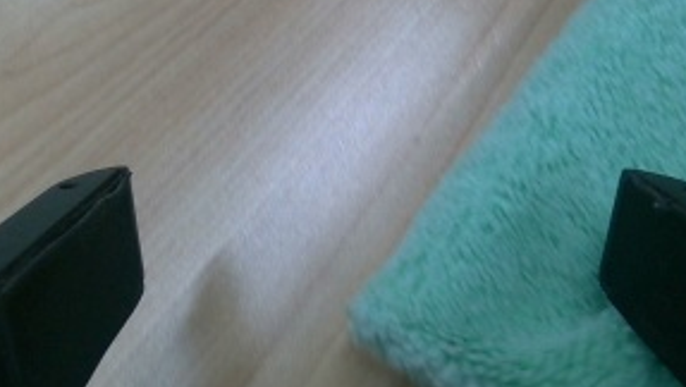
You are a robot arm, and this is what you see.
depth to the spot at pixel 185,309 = 5 inches
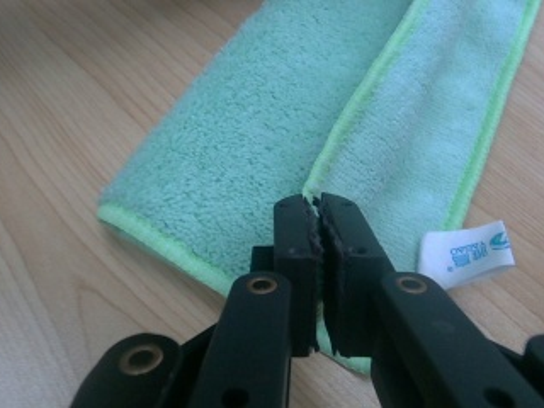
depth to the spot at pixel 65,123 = 7 inches
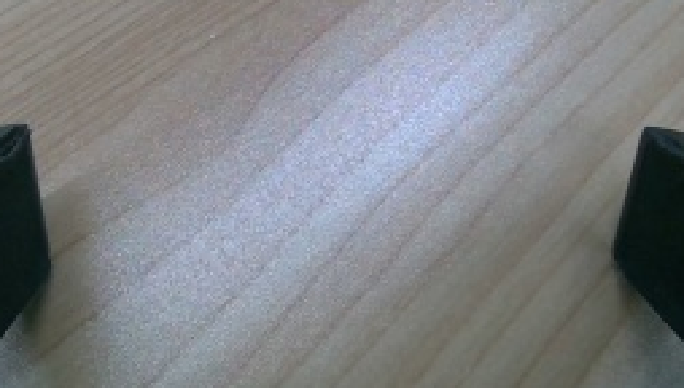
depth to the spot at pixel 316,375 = 4 inches
